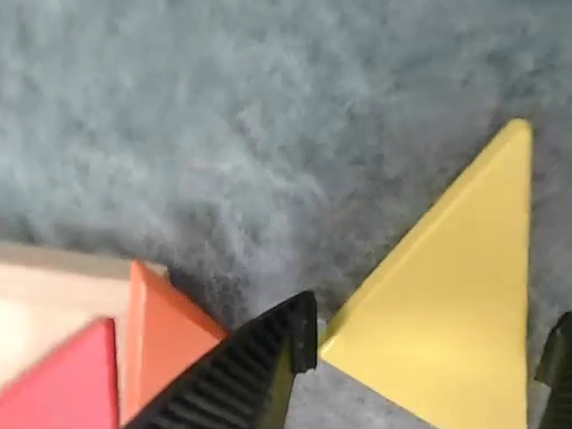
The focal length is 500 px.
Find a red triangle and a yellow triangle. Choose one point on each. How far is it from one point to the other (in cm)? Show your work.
Red triangle: at (58, 411), depth ≈ 12.3 cm
Yellow triangle: at (430, 332), depth ≈ 11.3 cm
Difference in the image plane ≈ 9.2 cm
Depth difference = 12.3 - 11.3 = 1.0 cm
Straight-line distance = √(difference in the image plane² + depth difference²) = √(9.2² + 1.0²) = 9.3 cm
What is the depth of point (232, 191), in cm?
11.0
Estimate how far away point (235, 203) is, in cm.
11.1
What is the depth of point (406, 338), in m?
0.11
